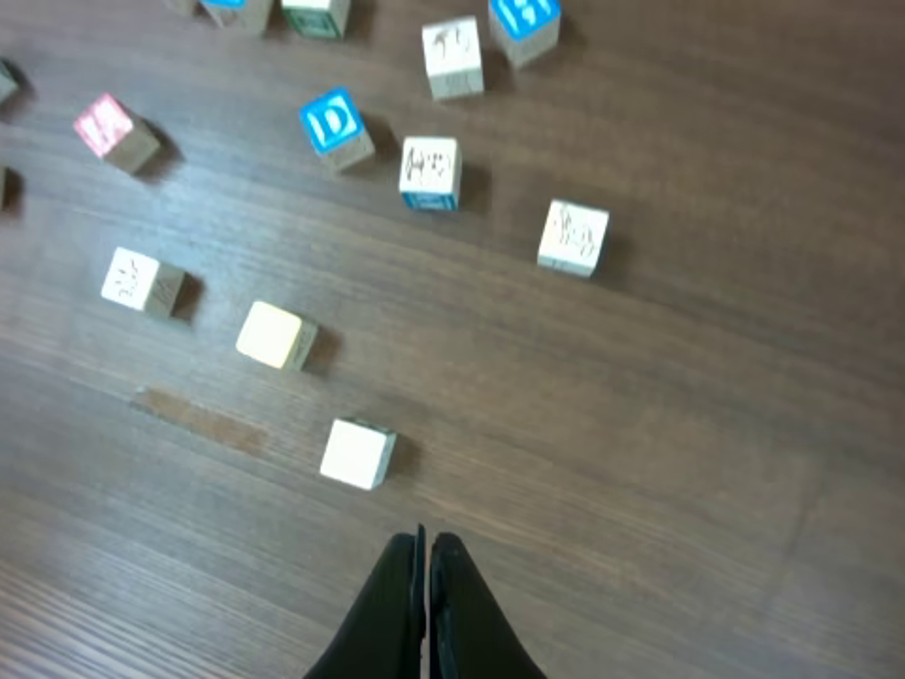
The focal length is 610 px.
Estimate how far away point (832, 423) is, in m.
0.32
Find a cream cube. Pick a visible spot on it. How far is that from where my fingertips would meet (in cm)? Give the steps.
Where the fingertips would meet: pixel (424, 562), depth ≈ 9.5 cm
Cream cube: pixel (451, 38), depth ≈ 34.1 cm
Forward = object depth − fingertip depth = 34.1 − 9.5 = 24.6 cm
Right of the fingertips ≈ 1.4 cm
Down from the fingertips ≈ -20.2 cm
Straight-line distance = √(forward² + right² + down²) = √(24.6² + 1.4² + (-20.2)²) = 31.9 cm
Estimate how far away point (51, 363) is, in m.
0.39
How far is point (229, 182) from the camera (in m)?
0.38
